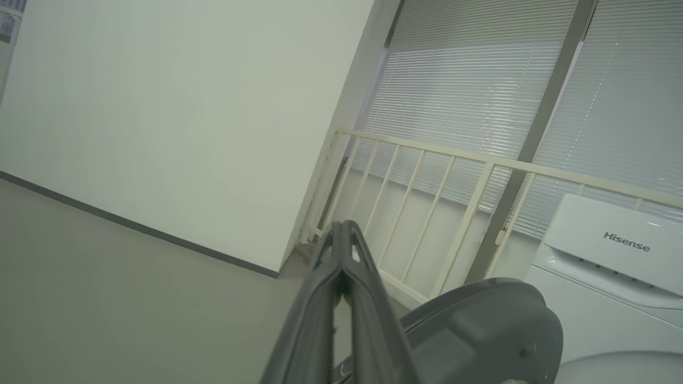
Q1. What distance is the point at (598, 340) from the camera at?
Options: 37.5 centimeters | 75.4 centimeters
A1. 37.5 centimeters

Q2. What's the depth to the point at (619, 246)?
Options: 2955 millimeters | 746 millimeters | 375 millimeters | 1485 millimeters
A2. 375 millimeters

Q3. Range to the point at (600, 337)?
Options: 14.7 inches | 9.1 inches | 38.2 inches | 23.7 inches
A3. 14.7 inches

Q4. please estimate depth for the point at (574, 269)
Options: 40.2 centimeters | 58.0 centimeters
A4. 40.2 centimeters

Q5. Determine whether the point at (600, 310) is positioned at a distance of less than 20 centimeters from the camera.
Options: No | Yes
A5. No

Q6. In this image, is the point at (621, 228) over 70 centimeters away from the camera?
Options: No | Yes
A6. No

